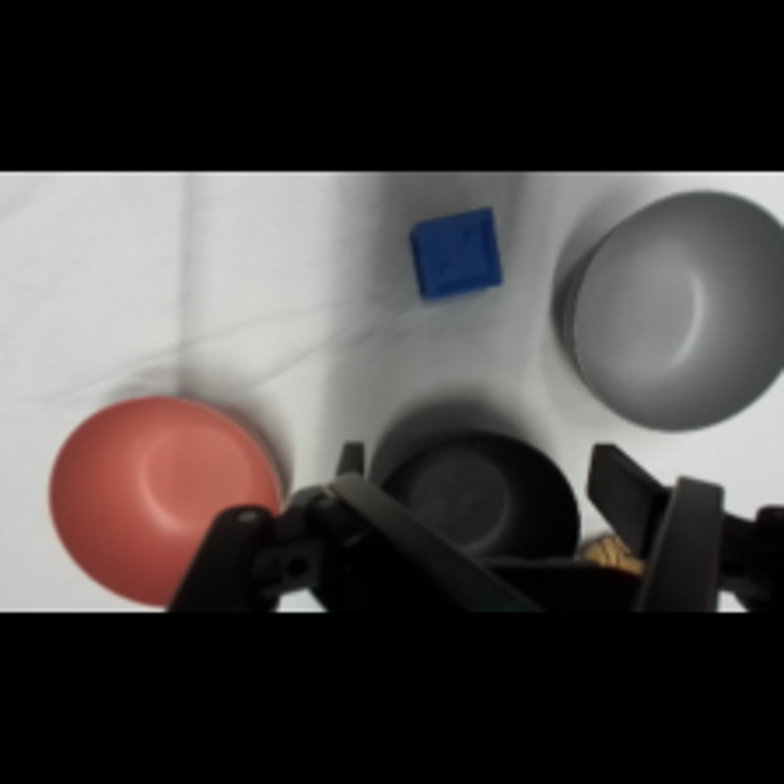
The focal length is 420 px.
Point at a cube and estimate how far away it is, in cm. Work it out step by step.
Position in the image: (456, 253)
Opposite edges: (448, 215), (463, 290)
Size in pixels = sqrt((463 - 448)^2 + (290 - 215)^2) = 76 px
Physical size: about 5.5 cm
Depth = focal length * physical size / size in pixels = 420 * 5.5 / 76 = 30.4 cm
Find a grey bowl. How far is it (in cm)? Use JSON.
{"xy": [680, 309], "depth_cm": 37.1}
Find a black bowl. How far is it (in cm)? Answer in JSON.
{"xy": [474, 491], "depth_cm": 39.5}
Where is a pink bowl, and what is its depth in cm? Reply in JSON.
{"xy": [162, 495], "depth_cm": 38.2}
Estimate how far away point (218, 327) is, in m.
0.359
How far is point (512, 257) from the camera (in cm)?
36.0
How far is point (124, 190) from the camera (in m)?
0.336
